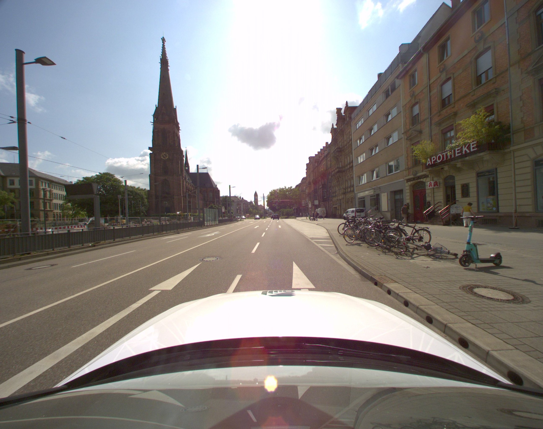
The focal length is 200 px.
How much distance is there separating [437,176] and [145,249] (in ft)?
71.3

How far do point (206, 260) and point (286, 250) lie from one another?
325cm

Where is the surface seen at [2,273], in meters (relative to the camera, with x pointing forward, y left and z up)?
(6.65, 8.92, -1.94)

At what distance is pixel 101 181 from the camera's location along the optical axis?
7061cm

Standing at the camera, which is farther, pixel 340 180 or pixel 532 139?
pixel 340 180

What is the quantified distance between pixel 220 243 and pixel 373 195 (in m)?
25.5

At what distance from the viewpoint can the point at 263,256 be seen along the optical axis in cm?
734

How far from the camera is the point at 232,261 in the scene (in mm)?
6666

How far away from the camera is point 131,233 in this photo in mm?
14823

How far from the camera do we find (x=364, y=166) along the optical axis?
101 ft

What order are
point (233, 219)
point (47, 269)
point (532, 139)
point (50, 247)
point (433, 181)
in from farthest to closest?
point (233, 219), point (433, 181), point (532, 139), point (50, 247), point (47, 269)

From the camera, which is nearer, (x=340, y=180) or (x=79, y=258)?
(x=79, y=258)

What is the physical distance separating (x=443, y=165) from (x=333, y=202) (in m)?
32.6

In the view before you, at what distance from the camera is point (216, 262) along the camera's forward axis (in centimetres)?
648

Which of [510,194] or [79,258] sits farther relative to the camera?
[510,194]

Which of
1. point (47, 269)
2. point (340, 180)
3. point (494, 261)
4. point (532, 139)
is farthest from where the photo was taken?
point (340, 180)

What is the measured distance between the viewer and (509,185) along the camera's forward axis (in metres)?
11.9

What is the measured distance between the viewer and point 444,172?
1639 centimetres

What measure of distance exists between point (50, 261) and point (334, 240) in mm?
12382

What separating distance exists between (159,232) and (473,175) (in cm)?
2522

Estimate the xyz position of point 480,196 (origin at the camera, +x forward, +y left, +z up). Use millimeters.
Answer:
(13681, -13805, 1139)

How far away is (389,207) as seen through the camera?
2454cm

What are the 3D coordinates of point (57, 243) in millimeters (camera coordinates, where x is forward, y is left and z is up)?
(9778, 10504, -1436)
